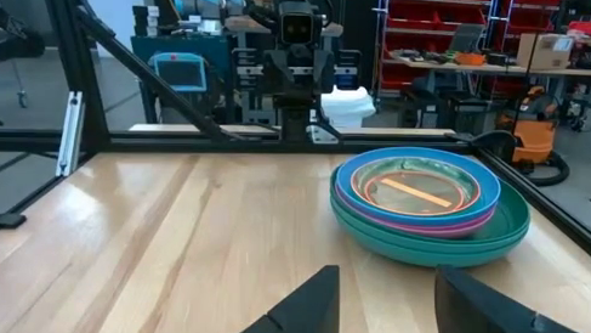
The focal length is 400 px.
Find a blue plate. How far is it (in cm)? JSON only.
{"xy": [465, 163], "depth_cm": 52.5}
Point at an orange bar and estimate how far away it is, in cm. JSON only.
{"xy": [387, 181], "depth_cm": 51.7}
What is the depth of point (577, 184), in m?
2.879
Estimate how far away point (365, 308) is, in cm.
38.9
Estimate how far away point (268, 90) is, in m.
0.559
